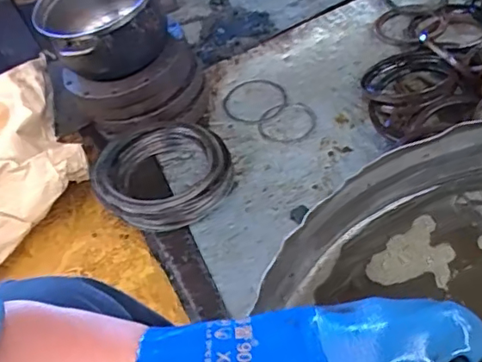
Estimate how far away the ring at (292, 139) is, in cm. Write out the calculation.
Opposite edges: (257, 124), (316, 124)
True size ≈ 11.6 cm
Size in pixels = 316 − 257 = 59 px
Focal length ≈ 550 px
Distance = focal length × true size ÷ size in pixels = 550 × 11.6 ÷ 59 = 108.1 cm
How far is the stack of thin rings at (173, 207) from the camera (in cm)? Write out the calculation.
Opposite edges: (89, 176), (233, 176)
True size ≈ 24.6 cm
Size in pixels = 233 − 89 = 144 px
Distance = focal length × true size ÷ size in pixels = 550 × 24.6 ÷ 144 = 94.0 cm
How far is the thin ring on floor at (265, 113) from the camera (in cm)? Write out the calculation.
Opposite edges: (221, 101), (288, 101)
True size ≈ 13.4 cm
Size in pixels = 288 − 221 = 67 px
Distance = focal length × true size ÷ size in pixels = 550 × 13.4 ÷ 67 = 110.0 cm
